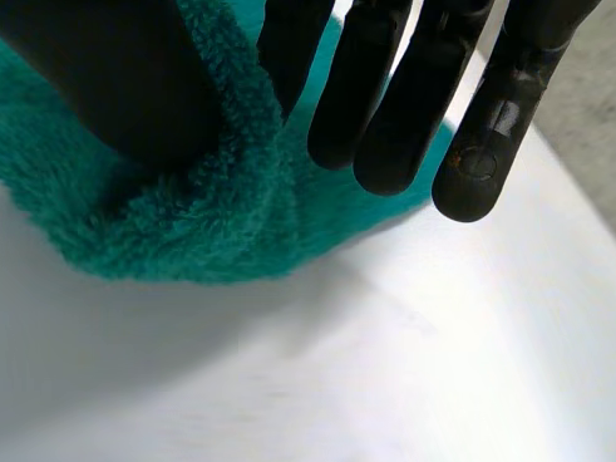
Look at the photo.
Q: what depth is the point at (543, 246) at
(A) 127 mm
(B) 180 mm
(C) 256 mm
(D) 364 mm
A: D
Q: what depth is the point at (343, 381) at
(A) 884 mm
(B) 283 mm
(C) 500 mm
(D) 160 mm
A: D
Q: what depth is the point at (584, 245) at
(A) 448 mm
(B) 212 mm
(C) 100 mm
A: A
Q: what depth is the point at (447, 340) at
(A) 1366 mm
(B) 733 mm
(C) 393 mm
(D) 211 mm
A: D
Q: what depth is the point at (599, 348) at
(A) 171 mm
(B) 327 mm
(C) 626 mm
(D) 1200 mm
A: B
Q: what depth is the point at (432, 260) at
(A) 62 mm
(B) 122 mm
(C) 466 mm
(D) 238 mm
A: D
